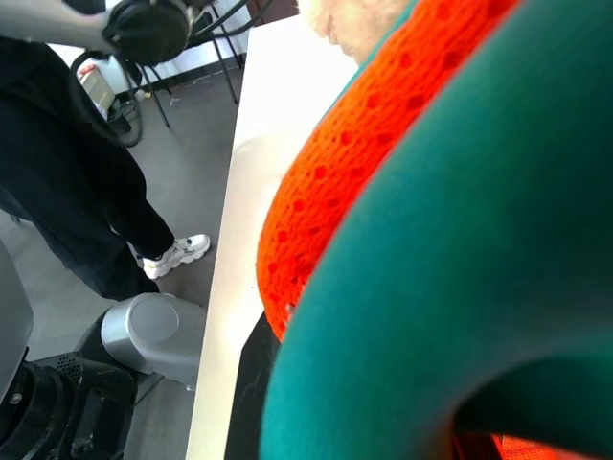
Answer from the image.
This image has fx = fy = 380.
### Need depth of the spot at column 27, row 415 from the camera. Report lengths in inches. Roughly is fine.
about 11 in

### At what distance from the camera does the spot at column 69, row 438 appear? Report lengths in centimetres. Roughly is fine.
about 30 cm

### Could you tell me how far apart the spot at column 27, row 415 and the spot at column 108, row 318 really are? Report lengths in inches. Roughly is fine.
about 5 in

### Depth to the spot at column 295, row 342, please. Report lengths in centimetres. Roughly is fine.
about 6 cm

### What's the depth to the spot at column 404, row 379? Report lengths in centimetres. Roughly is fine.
about 5 cm

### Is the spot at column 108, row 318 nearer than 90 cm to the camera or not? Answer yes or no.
yes

